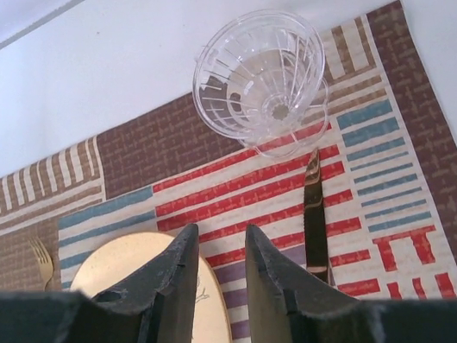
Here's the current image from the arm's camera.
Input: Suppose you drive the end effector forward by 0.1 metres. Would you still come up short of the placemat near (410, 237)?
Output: No
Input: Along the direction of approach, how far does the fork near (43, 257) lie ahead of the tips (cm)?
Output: Around 12 centimetres
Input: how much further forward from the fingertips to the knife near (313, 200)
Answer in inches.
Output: Around 4 inches
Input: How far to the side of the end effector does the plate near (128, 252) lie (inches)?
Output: Left 4 inches
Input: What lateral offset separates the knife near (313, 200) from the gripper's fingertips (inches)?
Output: Right 3 inches
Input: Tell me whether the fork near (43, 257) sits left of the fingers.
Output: Yes
